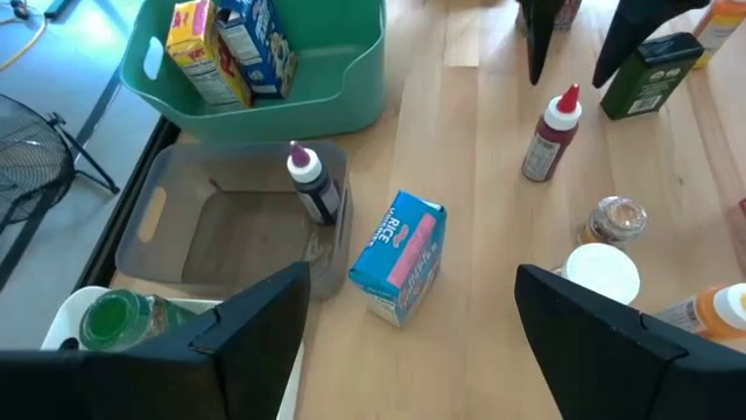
Under 53 centimetres from my fingertips to the brown bin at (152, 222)? (Y/N)
Y
what sideways move puts the gripper in line with the green-capped jar? Give it in cm. Use a full sentence.
I need to move sideways to line up with the green-capped jar, and the move is 19.5 centimetres left.
If the gripper moves 5.6 centimetres in the direction it points, is it still short of the green-capped jar, or not? (Y/N)
Y
